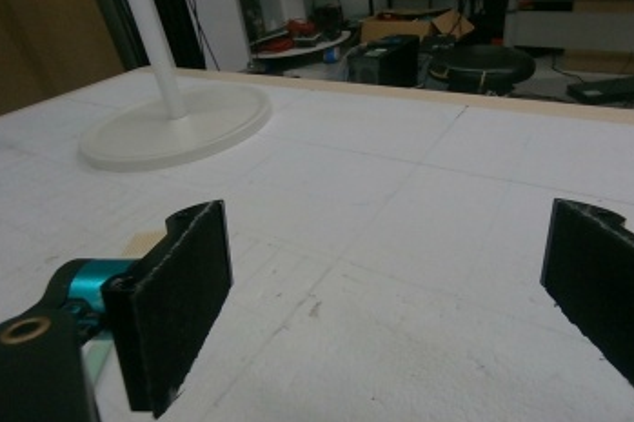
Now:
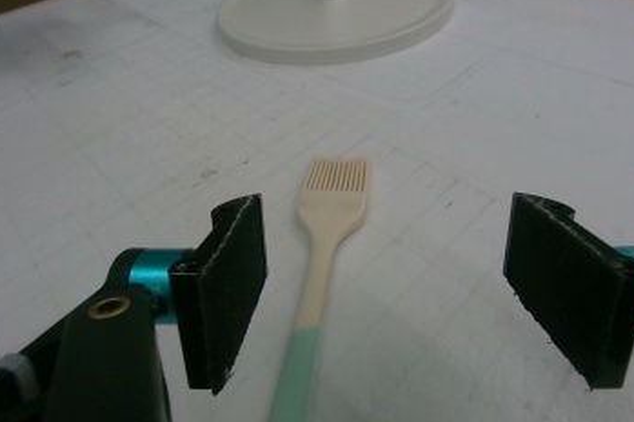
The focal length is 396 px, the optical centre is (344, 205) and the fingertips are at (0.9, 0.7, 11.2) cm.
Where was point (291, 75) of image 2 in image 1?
[135, 179]
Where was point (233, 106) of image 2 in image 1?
[82, 208]
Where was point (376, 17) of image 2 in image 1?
[208, 128]
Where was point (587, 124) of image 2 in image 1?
[334, 184]
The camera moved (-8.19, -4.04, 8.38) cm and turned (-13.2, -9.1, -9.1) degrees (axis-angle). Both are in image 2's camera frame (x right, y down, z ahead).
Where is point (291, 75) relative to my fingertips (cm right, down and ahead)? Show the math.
Match in image 1: (135, 179)
Lens distortion: small
With the camera's turn undone = (135, 179) rotated by (13.2, 9.1, 9.1) degrees = (215, 62)
Shift in x = 215 - 291 = -76 px
Pixels from centre = 215 - 344 = -129 px
Depth = (focal length · move right - pixels from centre · move ahead) / shift = (396 · (-8.19) - (-129) · 8.38) / (-76) = (-3243.24 - (-1081.02)) / (-76) = -2162.22 / (-76) = 28.5 cm
Right of the camera = (x - centre x) · depth / focal length = (291 - 344) · 28.5 / 396 = -3.8 cm
Down from the camera = (y - centre y) · depth / focal length = (75 - 205) · 28.5 / 396 = -9.4 cm
Offset = (right, down, depth) - fingertips = (-3.8, -9.4, 28.5) - (0.9, 0.7, 11.2) = (-4.7, -10.1, 17.3) cm
Between the fingers? no
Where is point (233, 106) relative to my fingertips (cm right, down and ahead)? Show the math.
Match in image 1: (82, 208)
Lens distortion: small
With the camera's turn undone = (82, 208) rotated by (13.2, 9.1, 9.1) degrees = (167, 84)
Shift in x = 167 - 233 = -66 px
Pixels from centre = 167 - 344 = -177 px
Depth = (focal length · move right - pixels from centre · move ahead) / shift = (396 · (-8.19) - (-177) · 8.38) / (-66) = (-3243.24 - (-1483.26)) / (-66) = -1759.98 / (-66) = 26.7 cm
Right of the camera = (x - centre x) · depth / focal length = (233 - 344) · 26.7 / 396 = -7.5 cm
Down from the camera = (y - centre y) · depth / focal length = (106 - 205) · 26.7 / 396 = -6.7 cm
Offset = (right, down, depth) - fingertips = (-7.5, -6.7, 26.7) - (0.9, 0.7, 11.2) = (-8.4, -7.4, 15.5) cm
Between the fingers? no
